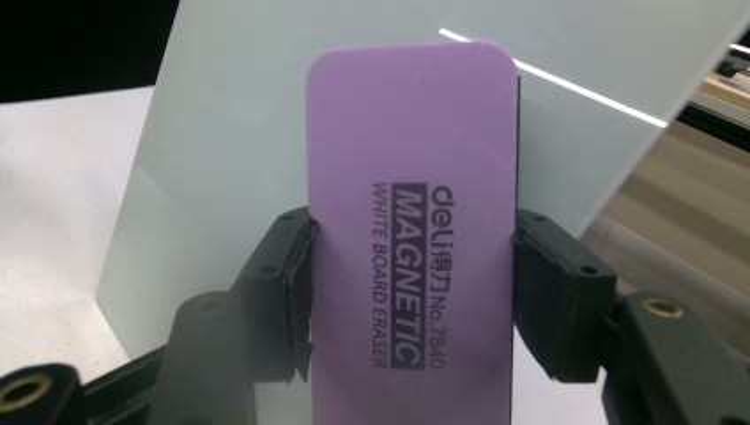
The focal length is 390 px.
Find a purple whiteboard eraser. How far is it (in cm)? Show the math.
Location: (413, 105)
Edges: (319, 233), (512, 233)
Size in pixels = 512 - 319 = 193 px
Actual size: about 4.3 cm
Depth = focal length * actual size / size in pixels = 390 * 4.3 / 193 = 8.7 cm
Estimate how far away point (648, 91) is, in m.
0.10
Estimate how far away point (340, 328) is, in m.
0.09
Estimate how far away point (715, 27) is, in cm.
9.6
